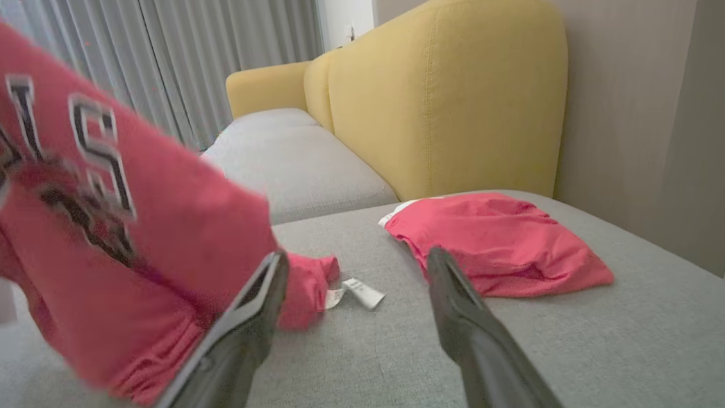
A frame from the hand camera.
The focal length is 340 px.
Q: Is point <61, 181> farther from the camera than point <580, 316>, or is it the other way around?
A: Point <580, 316>.
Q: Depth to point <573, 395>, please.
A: Approx. 8.0 inches.
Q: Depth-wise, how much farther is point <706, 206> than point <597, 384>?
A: Approx. 14.9 inches.
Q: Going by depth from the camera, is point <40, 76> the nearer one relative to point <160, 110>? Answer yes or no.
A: Yes.
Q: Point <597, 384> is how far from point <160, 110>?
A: Approx. 157.8 inches.
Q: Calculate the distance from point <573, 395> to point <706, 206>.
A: Approx. 24.1 inches.
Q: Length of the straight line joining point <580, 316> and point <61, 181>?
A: Approx. 14.1 inches.
